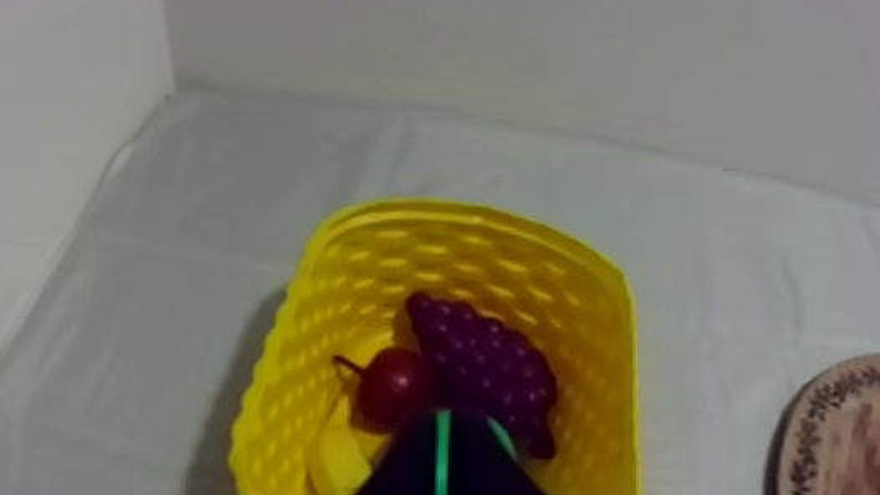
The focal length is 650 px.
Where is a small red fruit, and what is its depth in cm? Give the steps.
Pixel: (395, 382)
Opposite edges: (357, 397), (425, 365)
Apparent size = √((425 - 357)² + (397 - 365)²) = 75 px
True size ≈ 4.6 cm
Distance = focal length · true size / apparent size = 650 · 4.6 / 75 = 39.9 cm
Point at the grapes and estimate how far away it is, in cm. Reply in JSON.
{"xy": [482, 363], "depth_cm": 39.9}
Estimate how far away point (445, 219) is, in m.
0.407
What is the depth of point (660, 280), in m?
0.517
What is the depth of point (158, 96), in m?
0.633
